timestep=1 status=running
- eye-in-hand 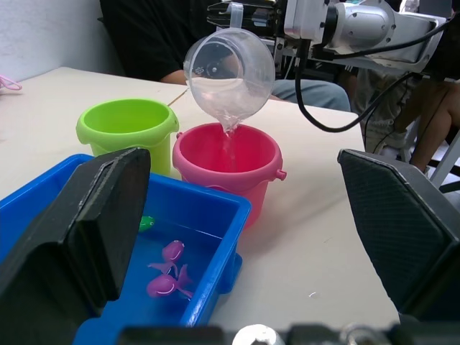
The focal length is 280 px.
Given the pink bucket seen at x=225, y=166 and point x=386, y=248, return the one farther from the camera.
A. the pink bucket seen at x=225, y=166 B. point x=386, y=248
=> A
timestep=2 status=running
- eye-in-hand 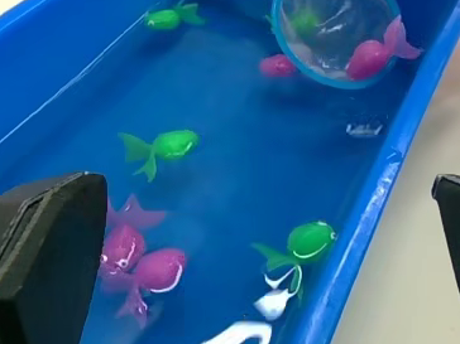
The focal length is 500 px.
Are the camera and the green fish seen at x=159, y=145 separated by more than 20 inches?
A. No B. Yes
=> A
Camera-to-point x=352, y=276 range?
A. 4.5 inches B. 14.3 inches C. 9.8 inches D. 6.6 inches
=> D
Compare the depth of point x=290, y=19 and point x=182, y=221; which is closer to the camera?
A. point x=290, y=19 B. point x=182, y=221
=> B
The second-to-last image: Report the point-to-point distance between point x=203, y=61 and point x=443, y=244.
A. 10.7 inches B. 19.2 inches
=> A
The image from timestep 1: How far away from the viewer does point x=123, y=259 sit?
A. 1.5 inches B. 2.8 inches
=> B
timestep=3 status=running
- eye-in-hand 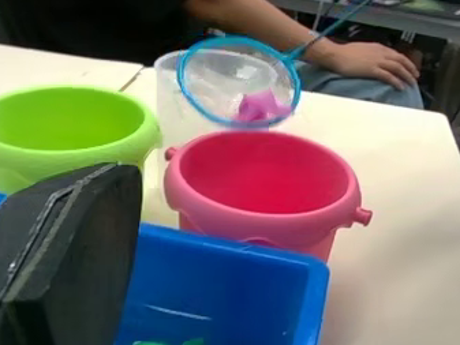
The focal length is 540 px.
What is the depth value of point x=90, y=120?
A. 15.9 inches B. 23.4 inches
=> A
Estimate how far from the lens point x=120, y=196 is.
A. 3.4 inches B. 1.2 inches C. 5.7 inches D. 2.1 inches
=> A
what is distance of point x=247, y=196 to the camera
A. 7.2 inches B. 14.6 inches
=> B
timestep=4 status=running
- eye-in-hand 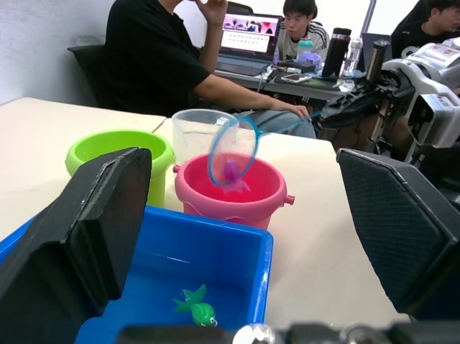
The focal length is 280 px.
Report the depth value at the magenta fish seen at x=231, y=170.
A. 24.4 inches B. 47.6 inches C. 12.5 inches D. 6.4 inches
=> C
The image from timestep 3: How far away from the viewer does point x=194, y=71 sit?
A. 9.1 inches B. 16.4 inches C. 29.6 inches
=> B
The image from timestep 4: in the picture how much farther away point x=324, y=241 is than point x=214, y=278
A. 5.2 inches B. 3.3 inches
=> B
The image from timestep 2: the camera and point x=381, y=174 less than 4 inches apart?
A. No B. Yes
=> A
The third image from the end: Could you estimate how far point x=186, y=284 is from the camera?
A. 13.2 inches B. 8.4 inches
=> B
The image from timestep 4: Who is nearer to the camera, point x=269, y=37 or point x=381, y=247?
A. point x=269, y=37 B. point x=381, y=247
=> B
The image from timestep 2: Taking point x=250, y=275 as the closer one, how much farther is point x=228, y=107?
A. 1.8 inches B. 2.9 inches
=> B
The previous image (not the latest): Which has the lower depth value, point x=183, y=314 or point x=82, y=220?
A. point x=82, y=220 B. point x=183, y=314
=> A
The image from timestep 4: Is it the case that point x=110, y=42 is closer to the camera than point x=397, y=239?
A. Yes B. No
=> B
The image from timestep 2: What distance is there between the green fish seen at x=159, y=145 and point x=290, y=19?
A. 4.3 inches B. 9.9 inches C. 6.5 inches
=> A
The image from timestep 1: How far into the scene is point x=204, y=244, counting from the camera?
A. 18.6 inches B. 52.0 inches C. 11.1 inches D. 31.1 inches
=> C
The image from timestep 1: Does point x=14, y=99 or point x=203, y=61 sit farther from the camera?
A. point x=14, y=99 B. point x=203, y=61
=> A
